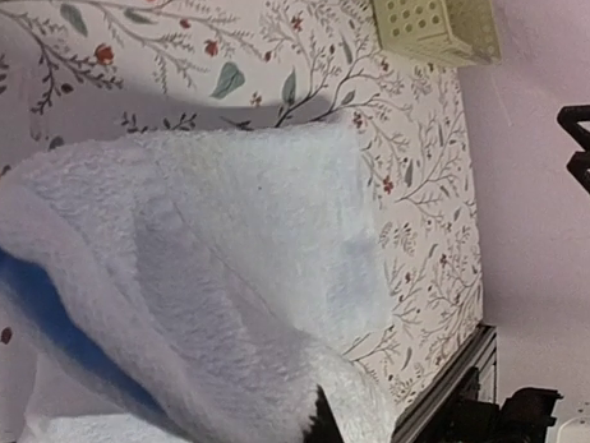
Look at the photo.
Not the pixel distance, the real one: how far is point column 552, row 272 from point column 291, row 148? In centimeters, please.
That's roughly 55.2 centimeters.
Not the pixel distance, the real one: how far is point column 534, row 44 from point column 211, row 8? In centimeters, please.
That's roughly 53.3 centimeters.
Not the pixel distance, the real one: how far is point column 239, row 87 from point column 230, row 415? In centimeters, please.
That's roughly 24.4 centimeters.
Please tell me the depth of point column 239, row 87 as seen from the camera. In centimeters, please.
About 28.3 centimeters from the camera.
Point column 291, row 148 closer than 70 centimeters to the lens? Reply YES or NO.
YES
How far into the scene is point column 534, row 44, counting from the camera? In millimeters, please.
559 millimeters from the camera.
